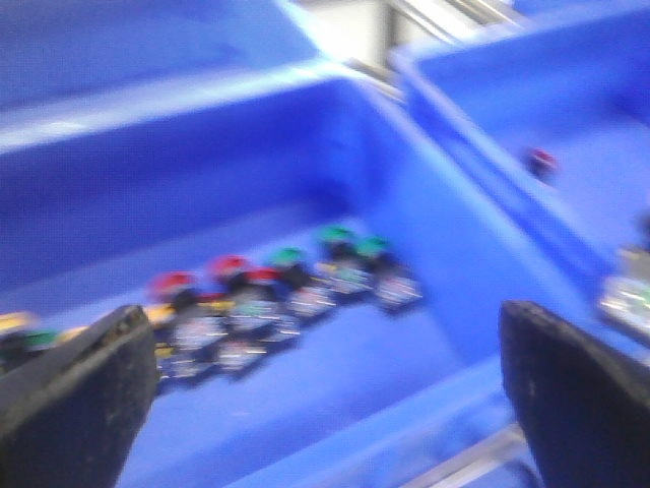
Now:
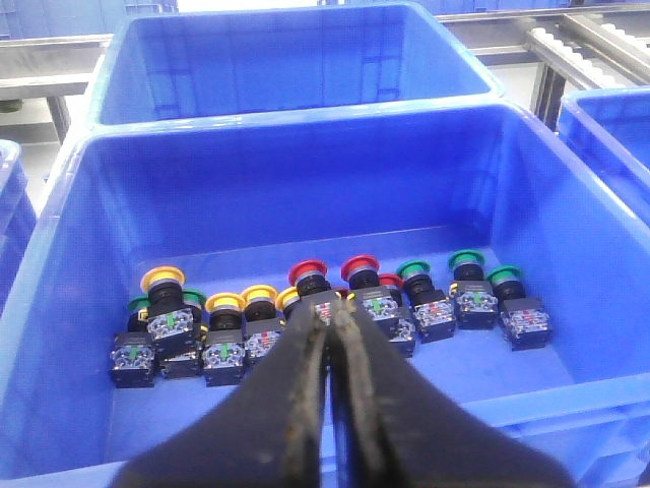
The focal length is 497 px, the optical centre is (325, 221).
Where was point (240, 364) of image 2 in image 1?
hidden
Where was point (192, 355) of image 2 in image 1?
hidden
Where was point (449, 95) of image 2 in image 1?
[293, 61]
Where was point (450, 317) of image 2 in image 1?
[330, 302]
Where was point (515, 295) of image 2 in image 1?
[386, 266]
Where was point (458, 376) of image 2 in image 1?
[345, 357]
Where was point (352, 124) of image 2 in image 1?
[192, 121]
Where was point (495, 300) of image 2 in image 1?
[368, 276]
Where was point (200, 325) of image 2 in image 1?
hidden
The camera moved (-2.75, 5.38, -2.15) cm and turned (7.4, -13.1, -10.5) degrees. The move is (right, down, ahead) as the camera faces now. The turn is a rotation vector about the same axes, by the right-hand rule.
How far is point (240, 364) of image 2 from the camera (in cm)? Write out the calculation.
In image 1: hidden, so can't triangulate
Depth ≈ 42.5 cm
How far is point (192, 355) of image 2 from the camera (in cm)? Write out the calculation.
In image 1: hidden, so can't triangulate
Depth ≈ 42.4 cm
